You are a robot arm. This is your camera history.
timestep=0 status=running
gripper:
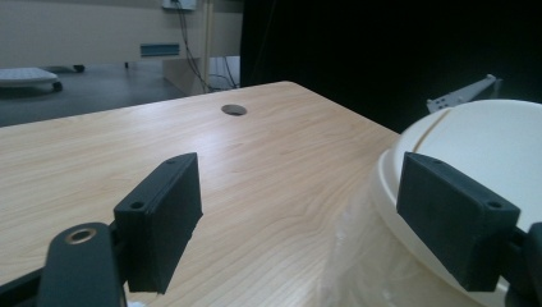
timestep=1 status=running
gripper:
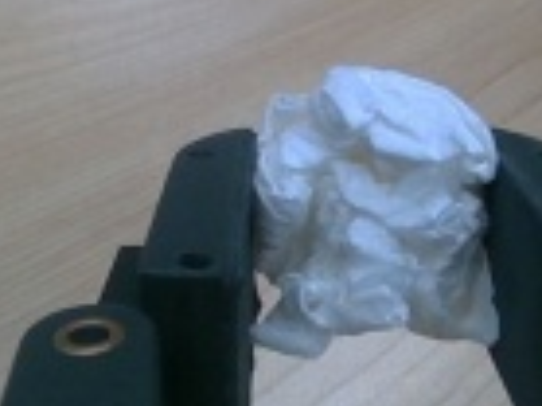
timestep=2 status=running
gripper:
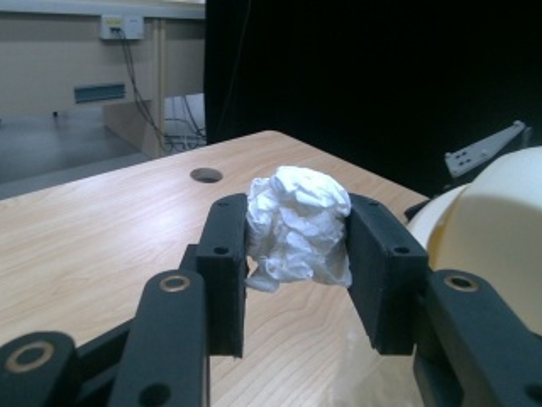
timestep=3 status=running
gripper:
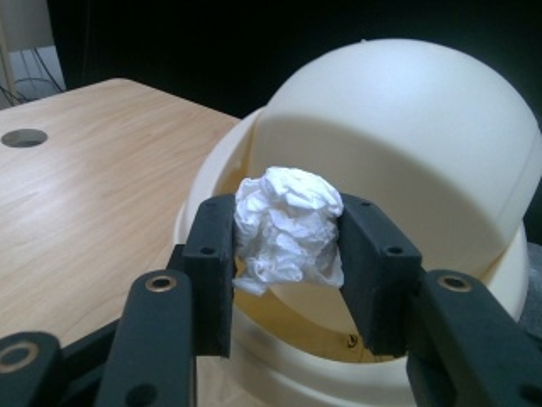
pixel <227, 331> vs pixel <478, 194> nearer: pixel <227, 331>
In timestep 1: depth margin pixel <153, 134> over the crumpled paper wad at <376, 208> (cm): 13.6
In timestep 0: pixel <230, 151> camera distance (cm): 41.4
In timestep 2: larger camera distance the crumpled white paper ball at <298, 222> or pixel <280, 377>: pixel <280, 377>
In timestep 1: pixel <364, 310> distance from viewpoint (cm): 9.4
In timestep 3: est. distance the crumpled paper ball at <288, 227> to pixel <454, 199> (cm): 5.9
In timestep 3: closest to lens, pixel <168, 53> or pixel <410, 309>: pixel <410, 309>
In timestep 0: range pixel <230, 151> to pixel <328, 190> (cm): 15.4
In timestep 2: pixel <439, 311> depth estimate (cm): 6.5
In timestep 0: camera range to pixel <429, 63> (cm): 90.5
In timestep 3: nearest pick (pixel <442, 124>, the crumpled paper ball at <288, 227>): crumpled paper ball at <288, 227>
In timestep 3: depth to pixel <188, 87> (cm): 119.7
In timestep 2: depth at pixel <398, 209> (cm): 55.2
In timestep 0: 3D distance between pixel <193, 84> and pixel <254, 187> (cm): 153.4
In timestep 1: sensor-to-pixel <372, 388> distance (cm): 19.3
